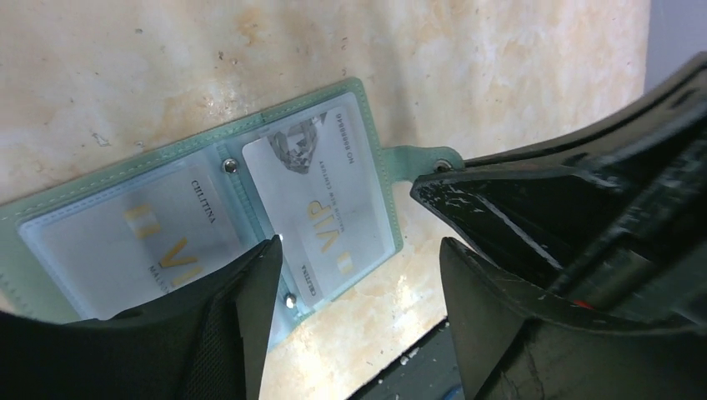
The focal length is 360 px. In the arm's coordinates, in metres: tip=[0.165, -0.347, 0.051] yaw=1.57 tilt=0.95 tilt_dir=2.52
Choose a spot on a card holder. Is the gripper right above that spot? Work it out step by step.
Card holder: pixel (50, 212)
Spot straight below the gripper: (312, 230)
Gap right in the picture ≈ -0.098 m
Gap up in the picture ≈ 0.019 m
Picture right, in the arm's axes = (cos(yaw), sin(yaw)) = (cos(1.57), sin(1.57)) = (0.001, 1.000)
Picture up, in the arm's axes = (-sin(yaw), cos(yaw)) = (-1.000, 0.001)
Move = gap right × picture right + gap up × picture up = -0.098 × (0.001, 1.000) + 0.019 × (-1.000, 0.001) = (-0.019, -0.098) m
New position = tip + move = (0.165, -0.347) + (-0.019, -0.098) = (0.146, -0.445) m
Distance to move = √((-0.019)² + (-0.098)²) = 0.100 m
Lined up (within 0.02 m)? 0.100 ≥ 0.02, so no
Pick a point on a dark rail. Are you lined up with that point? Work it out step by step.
Dark rail: pixel (417, 367)
Spot straight below the gripper: (312, 230)
Gap right in the picture ≈ 0.088 m
Gap up in the picture ≈ -0.112 m
Picture right, in the arm's axes = (cos(yaw), sin(yaw)) = (cos(1.57), sin(1.57)) = (0.001, 1.000)
Picture up, in the arm's axes = (-sin(yaw), cos(yaw)) = (-1.000, 0.001)
Move = gap right × picture right + gap up × picture up = 0.088 × (0.001, 1.000) + (-0.112) × (-1.000, 0.001) = (0.112, 0.088) m
New position = tip + move = (0.165, -0.347) + (0.112, 0.088) = (0.277, -0.259) m
Distance to move = √(0.112² + 0.088²) = 0.142 m
Lined up (within 0.02 m)? 0.142 ≥ 0.02, so no
